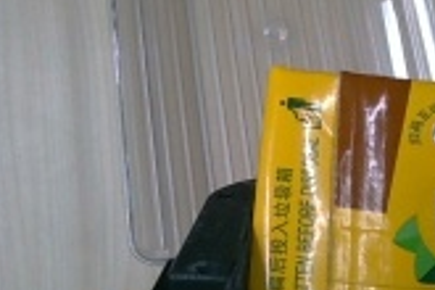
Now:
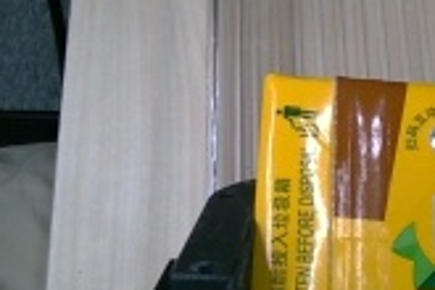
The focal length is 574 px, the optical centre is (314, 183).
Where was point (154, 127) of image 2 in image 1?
[68, 38]
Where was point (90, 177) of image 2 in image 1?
[18, 82]
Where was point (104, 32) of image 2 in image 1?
out of view
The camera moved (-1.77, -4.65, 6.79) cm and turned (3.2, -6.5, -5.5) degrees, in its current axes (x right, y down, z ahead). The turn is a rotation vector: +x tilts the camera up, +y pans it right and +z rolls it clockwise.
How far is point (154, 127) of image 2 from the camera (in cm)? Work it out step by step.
Same point in image 1: (68, 38)
Lens distortion: small
With the camera's turn undone = (68, 38) rotated by (-3.2, 6.5, 5.5) degrees = (157, 58)
Shift in y = 58 - 127 = -69 px
Pixels from centre = 58 - 183 = -125 px
Depth = (focal length * move down - pixels from centre * move ahead) / shift = (574 * (-4.65) - (-125) * 6.79) / (-69) = (-2669.1 - (-848.75)) / (-69) = -1820.35 / (-69) = 26.4 cm
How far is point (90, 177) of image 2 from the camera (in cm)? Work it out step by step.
Same point in image 1: (18, 82)
Lens distortion: small
With the camera's turn undone = (18, 82) rotated by (-3.2, 6.5, 5.5) degrees = (107, 96)
Shift in y = 96 - 177 = -81 px
Pixels from centre = 96 - 183 = -87 px
Depth = (focal length * move down - pixels from centre * move ahead) / shift = (574 * (-4.65) - (-87) * 6.79) / (-81) = (-2669.1 - (-590.73)) / (-81) = -2078.37 / (-81) = 25.7 cm
